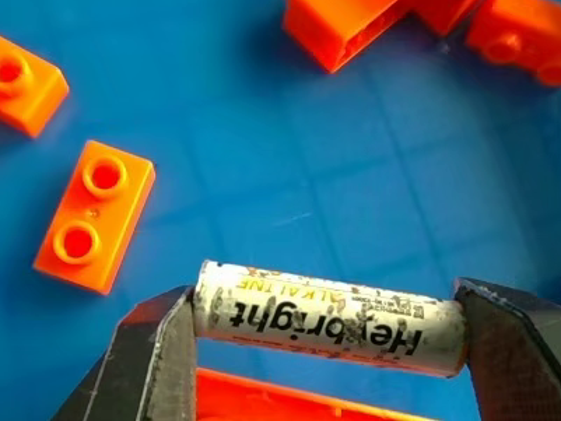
depth at the grey battery at (329, 322): 9.8 cm
the point at (41, 396) z distance from camera: 11.3 cm
the point at (101, 397) camera distance: 6.6 cm
